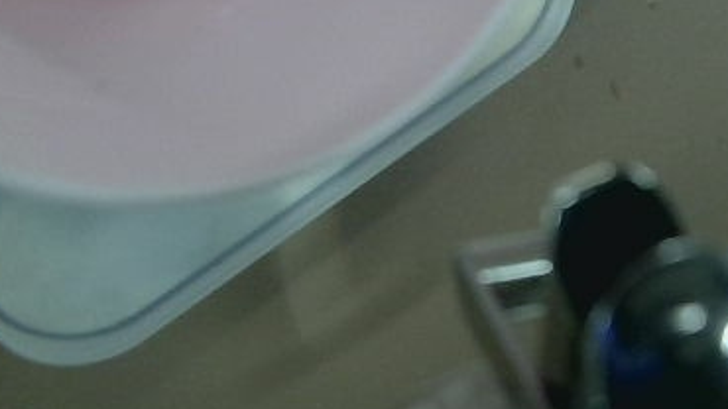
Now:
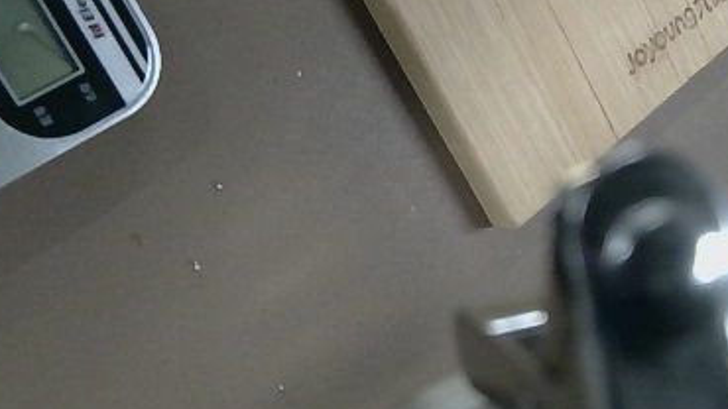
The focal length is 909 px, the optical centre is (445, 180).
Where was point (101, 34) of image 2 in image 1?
out of view
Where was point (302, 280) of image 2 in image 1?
[690, 102]
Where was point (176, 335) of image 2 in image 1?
[586, 155]
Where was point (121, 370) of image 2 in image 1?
[539, 188]
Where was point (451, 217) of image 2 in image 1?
out of view
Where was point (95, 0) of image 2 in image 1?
out of view
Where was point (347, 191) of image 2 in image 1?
out of view
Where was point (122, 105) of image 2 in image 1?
out of view
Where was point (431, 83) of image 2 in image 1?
out of view
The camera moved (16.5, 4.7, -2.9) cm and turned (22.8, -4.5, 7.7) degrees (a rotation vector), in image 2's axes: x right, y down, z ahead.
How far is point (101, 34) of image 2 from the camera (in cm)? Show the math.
Match in image 1: out of view, so can't triangulate
Depth ≈ 27.1 cm
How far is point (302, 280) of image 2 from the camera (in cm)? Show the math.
Match in image 1: (690, 102)
Lens distortion: small
Without the rotation = (690, 102) rotated by (-22.8, 4.5, -7.7) degrees = (792, 435)
Disparity in x = 792 − 302 = 490 px
Pixels from centre = 792 − 445 = 347 px
Depth = (focal length × move right − pixels from centre × move ahead) / disparity = (909 × 16.5 − 347 × (-2.9)) / 490 = (14998.5 − (-1006.3)) / 490 = 16004.8 / 490 = 32.7 cm
